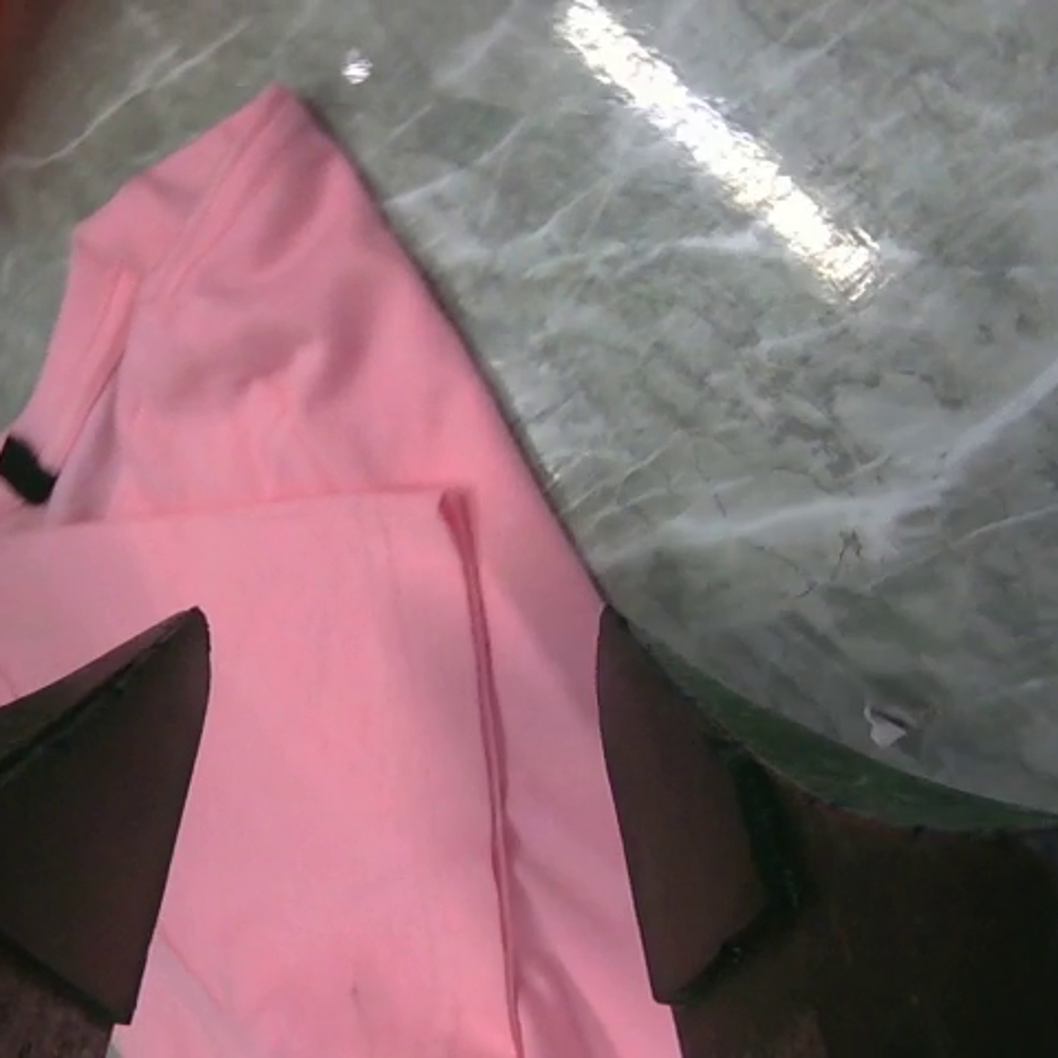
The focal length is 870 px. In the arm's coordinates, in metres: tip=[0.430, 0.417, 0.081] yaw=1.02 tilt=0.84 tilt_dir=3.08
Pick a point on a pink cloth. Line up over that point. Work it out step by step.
Pink cloth: at (263, 417)
Going straight down, the gripper lands at: (515, 575)
Gap right in the image ≈ -0.068 m
Gap up in the image ≈ 0.034 m
Image right, in the arm's axes = (cos(yaw), sin(yaw)) = (cos(1.02), sin(1.02)) = (0.523, 0.852)
Image up, in the arm's axes = (-sin(yaw), cos(yaw)) = (-0.852, 0.523)
Move = gap right · image right + gap up · image up = -0.068 · (0.523, 0.852) + 0.034 · (-0.852, 0.523) = (-0.065, -0.040) m
New position = tip + move = (0.430, 0.417) + (-0.065, -0.040) = (0.365, 0.377) m
Distance to move = √((-0.065)² + (-0.040)²) = 0.076 m
Lined up before the move (within 0.02 m)? 0.076 ≥ 0.02, so no
